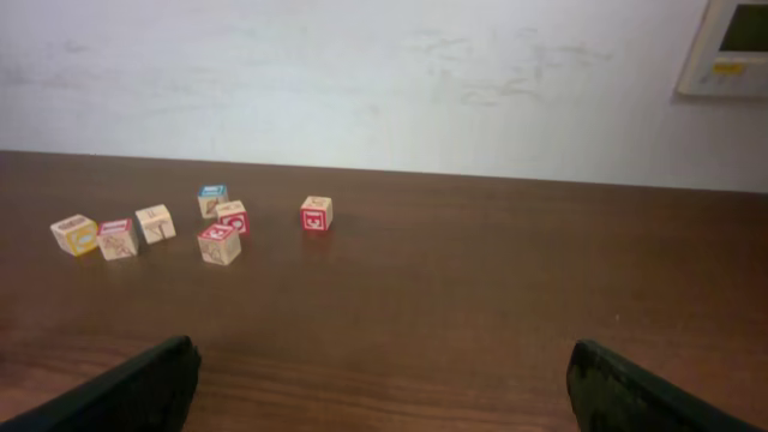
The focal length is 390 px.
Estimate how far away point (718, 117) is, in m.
0.55
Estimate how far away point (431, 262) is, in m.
0.42
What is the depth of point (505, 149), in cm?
60.2
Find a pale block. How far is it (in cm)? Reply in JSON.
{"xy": [156, 221], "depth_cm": 42.8}
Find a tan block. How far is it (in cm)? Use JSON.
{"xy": [217, 239], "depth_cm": 40.3}
